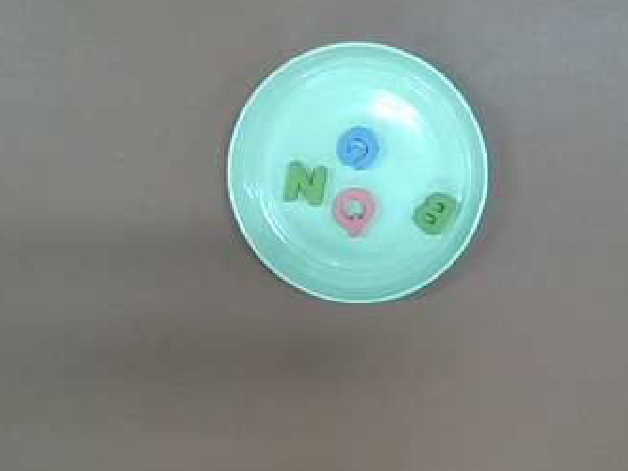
measured depth of the spot at pixel (238, 304) - 0.611 m
Distance (the spot at pixel (238, 304), the spot at pixel (302, 187)) - 0.112 m
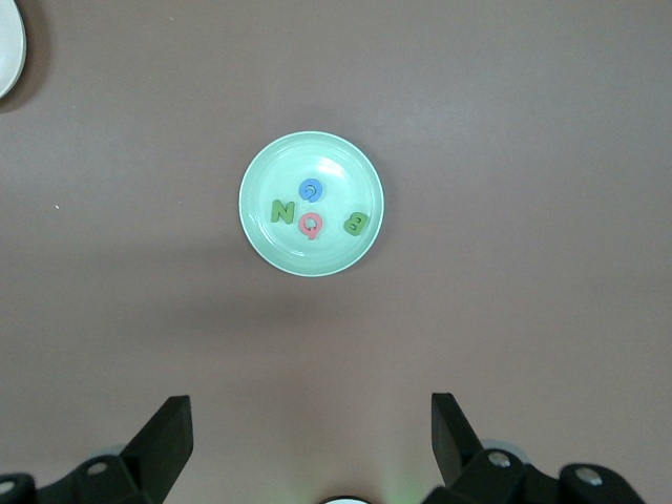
measured depth of the spot at pixel (139, 61) - 0.549 m
Distance (the spot at pixel (285, 422), the spot at pixel (509, 109)) - 0.572 m
